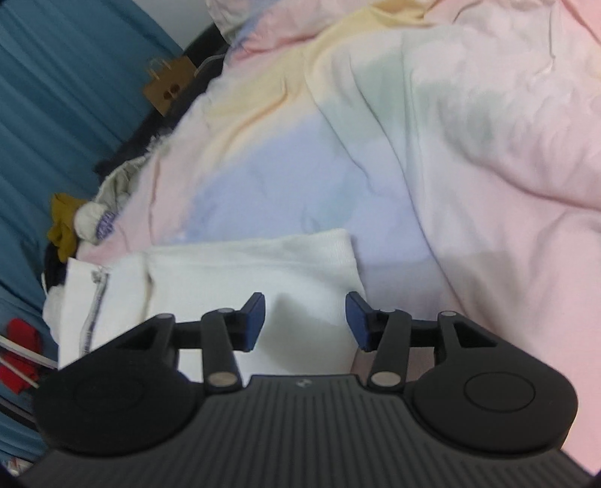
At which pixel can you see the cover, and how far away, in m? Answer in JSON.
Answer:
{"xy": [470, 158], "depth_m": 0.154}

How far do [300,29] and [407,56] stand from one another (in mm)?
302

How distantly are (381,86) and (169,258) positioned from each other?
0.856 ft

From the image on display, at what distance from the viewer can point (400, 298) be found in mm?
154

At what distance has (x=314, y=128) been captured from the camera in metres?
0.259

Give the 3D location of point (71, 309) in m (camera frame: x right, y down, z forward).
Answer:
(-0.377, 0.117, 0.320)

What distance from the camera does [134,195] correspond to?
405 millimetres

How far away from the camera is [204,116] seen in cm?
43.1

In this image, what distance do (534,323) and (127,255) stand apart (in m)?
0.412

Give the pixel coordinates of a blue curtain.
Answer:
(56, 94)

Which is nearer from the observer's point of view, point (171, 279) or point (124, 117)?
point (171, 279)

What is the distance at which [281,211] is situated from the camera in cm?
23.4

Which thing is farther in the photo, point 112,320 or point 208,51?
point 208,51

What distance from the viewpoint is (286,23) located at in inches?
16.57

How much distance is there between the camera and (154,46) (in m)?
1.163

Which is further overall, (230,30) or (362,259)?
(230,30)

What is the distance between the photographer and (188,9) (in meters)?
1.033

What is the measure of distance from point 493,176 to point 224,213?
0.237 meters

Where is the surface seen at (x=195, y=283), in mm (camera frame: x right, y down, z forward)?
(-96, 41, 228)
